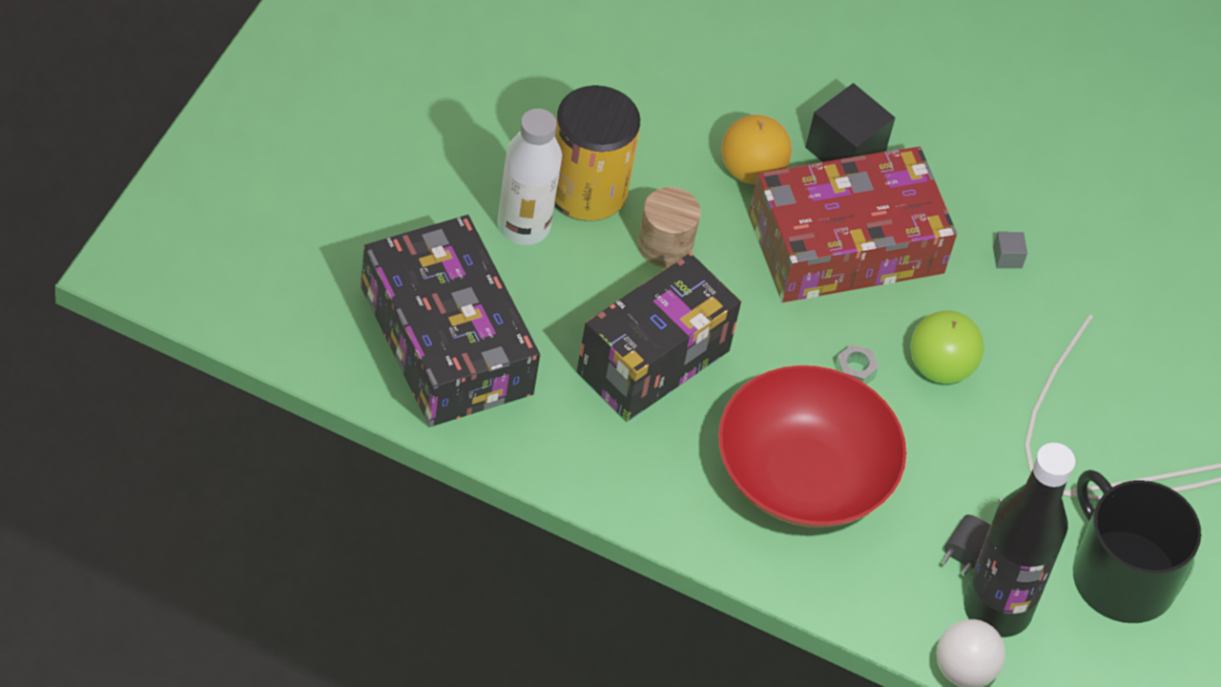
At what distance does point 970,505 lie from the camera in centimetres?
303.9

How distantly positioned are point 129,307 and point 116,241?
0.234 feet

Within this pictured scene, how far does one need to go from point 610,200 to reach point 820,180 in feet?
0.618

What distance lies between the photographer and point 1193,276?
3207 mm

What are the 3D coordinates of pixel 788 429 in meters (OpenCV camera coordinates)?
(0.154, 0.075, 3.057)

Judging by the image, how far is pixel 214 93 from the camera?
10.512 ft

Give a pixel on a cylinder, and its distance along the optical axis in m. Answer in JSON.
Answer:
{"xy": [668, 226], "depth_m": 3.106}

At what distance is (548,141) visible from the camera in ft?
9.982

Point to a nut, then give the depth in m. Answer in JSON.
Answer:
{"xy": [859, 358], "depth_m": 3.104}

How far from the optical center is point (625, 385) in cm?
301.4

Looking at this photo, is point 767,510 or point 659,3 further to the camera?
point 659,3

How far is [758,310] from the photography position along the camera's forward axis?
10.276 feet

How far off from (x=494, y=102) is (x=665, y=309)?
0.321 metres

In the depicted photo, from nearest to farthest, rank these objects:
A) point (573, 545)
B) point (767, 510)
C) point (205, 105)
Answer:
point (767, 510), point (205, 105), point (573, 545)

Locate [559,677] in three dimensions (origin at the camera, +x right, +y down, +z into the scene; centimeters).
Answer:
(-5.3, 34.4, 363.6)

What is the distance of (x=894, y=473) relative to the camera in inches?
118.41

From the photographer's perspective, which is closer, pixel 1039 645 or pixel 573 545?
pixel 1039 645

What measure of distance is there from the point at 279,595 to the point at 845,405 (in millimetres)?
837

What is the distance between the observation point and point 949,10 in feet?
11.013
